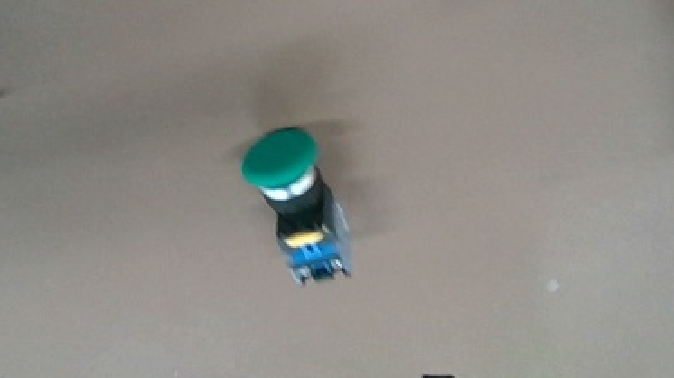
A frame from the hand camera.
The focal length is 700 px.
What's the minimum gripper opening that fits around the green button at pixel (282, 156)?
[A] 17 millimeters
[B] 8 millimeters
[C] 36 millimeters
[C]
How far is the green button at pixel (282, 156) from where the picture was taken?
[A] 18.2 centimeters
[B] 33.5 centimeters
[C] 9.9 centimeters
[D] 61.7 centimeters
[B]
